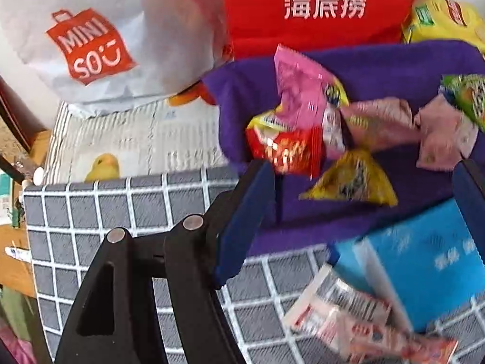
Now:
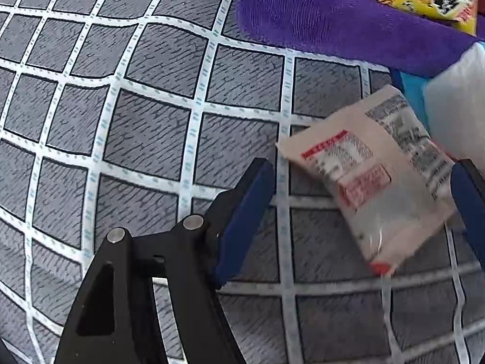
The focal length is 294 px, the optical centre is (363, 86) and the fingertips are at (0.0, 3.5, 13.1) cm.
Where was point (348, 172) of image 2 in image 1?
[319, 329]
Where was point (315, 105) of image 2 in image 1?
[289, 285]
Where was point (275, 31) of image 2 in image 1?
[250, 250]
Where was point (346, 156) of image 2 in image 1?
[314, 321]
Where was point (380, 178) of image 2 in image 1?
[333, 327]
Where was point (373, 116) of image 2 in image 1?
[321, 293]
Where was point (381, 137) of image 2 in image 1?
[328, 307]
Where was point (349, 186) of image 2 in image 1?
[321, 336]
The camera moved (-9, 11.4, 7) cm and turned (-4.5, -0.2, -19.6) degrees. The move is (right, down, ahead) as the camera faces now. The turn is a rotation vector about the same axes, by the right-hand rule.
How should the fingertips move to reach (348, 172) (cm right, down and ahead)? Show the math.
In image 1: (319, 329)
Lens distortion: too large to triangulate
Estimated depth ≈ 11.4 cm
Right of the camera ≈ -0.6 cm
Down from the camera ≈ 3.5 cm
From the fingertips = (right, down, depth) − fingertips = (-0.6, 3.5, 11.4) − (0.0, 3.5, 13.1) = (-0.6, 0.0, -1.7) cm
Would the fingertips close on that exact spot? yes
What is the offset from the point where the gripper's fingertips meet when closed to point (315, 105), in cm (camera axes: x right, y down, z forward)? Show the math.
In image 1: (289, 285)
Lens distortion: too large to triangulate
Estimated depth ≈ 14.4 cm
Right of the camera = (x − centre x) × depth ÷ focal length = (315 − 363) × 14.4 ÷ 294 = -2.4 cm
Down from the camera = (y − centre y) × depth ÷ focal length = (105 − 86) × 14.4 ÷ 294 = 0.9 cm
From the fingertips = (right, down, depth) − fingertips = (-2.4, 0.9, 14.4) − (0.0, 3.5, 13.1) = (-2.4, -2.6, 1.3) cm
Would the fingertips close on that exact spot? no
